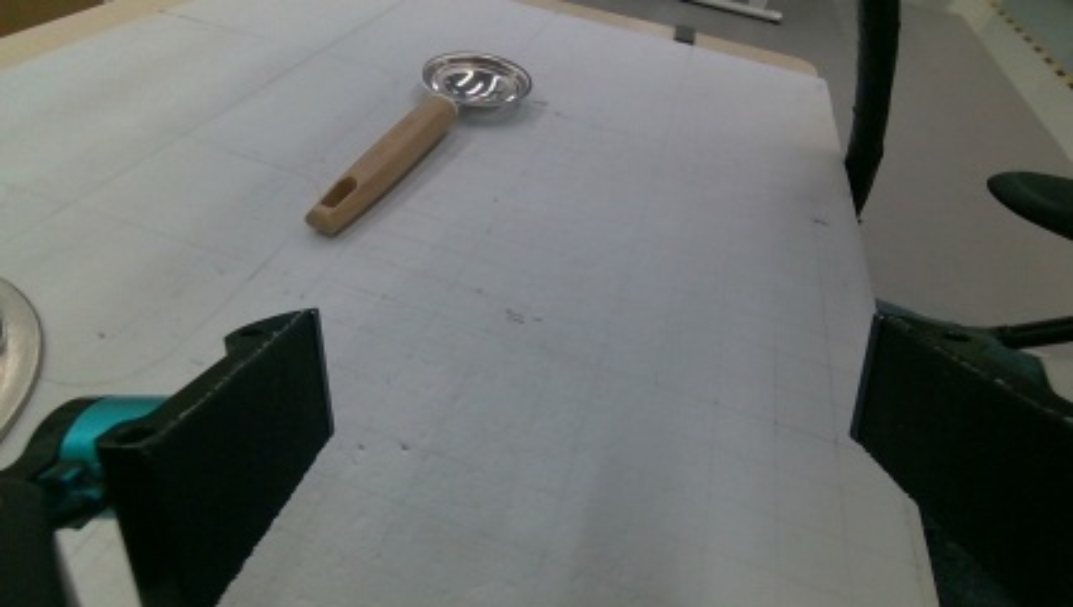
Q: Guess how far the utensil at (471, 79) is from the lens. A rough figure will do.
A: I'd estimate 364 millimeters.
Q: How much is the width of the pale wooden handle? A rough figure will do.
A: Something like 21 millimeters.
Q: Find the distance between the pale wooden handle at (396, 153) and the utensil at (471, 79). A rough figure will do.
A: I get 111 millimeters.
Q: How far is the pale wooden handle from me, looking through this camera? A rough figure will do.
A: It's 284 millimeters away.
